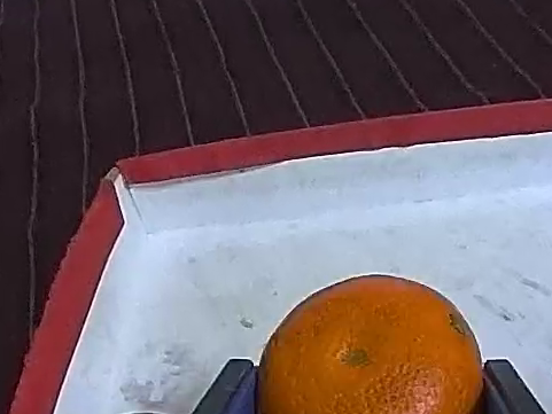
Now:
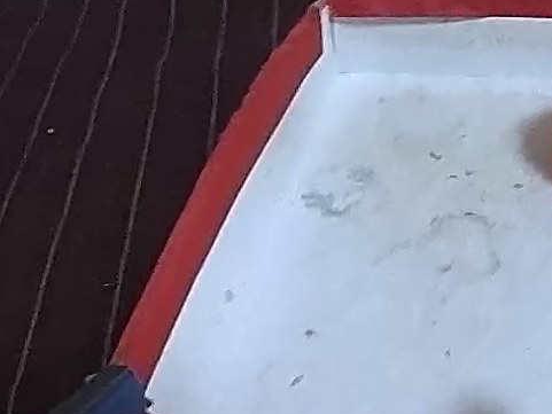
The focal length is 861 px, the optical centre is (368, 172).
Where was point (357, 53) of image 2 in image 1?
[161, 213]
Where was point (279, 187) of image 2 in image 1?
[98, 379]
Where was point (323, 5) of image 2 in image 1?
[116, 174]
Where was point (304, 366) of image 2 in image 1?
out of view
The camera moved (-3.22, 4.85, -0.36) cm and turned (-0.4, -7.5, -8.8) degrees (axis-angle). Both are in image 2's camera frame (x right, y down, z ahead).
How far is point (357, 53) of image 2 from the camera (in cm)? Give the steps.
Match in image 1: (161, 213)
Lens distortion: small
Corrected for the turn = (161, 213) rotated by (0.4, 7.5, 8.8) degrees = (274, 183)
Disparity in y = 183 - 53 = 130 px
Pixels from centre = 183 - 172 = 11 px
Depth = (focal length * move down - pixels from centre * move ahead) / disparity = (861 * 4.85 - 11 * (-0.36)) / 130 = (4175.85 - (-3.96)) / 130 = 4179.81 / 130 = 32.2 cm
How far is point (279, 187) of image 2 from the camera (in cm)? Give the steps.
Match in image 1: (98, 379)
Lens distortion: too large to triangulate
Depth ~ 27.1 cm
